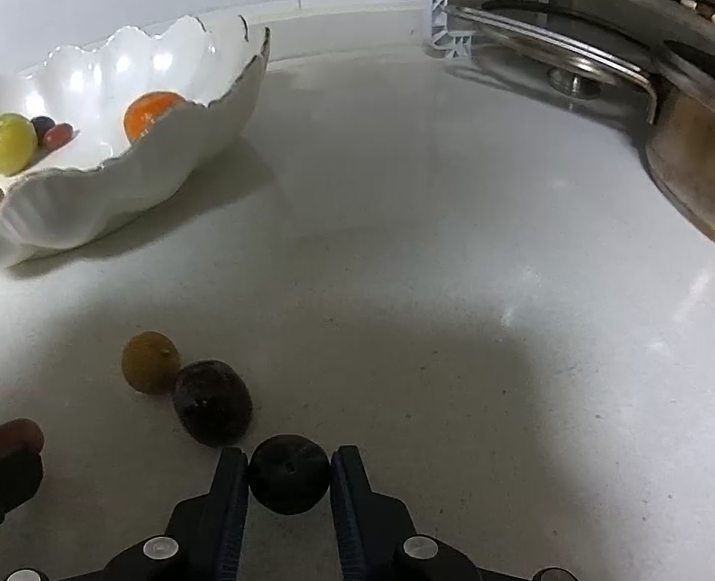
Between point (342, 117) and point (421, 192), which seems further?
point (342, 117)

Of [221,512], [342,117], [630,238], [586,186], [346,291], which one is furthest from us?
[342,117]

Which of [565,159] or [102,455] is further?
[565,159]

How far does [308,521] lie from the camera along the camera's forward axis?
126mm

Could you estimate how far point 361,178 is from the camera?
255 mm

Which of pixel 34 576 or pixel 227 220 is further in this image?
pixel 227 220

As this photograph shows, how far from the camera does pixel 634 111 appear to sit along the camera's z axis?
369mm

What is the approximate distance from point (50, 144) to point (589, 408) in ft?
1.242

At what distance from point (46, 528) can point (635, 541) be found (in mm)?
201

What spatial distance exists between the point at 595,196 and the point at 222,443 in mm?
248

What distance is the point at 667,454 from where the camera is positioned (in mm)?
139

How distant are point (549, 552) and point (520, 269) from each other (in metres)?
0.125

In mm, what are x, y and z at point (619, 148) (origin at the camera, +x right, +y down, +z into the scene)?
(207, -113, 307)

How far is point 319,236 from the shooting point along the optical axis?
0.218 m

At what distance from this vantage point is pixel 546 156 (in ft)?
0.932

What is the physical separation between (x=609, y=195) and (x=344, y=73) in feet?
0.809

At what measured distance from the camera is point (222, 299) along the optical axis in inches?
7.44

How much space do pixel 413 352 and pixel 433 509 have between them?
0.061 metres

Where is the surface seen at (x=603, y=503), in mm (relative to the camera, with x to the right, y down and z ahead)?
(86, 68, 129)

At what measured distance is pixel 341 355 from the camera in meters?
0.170

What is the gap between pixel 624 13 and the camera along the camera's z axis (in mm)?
383

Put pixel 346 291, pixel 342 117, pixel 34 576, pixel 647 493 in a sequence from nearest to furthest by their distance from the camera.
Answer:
pixel 34 576 < pixel 647 493 < pixel 346 291 < pixel 342 117

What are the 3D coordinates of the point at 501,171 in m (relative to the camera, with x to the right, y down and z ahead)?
(0.089, -0.072, 0.265)
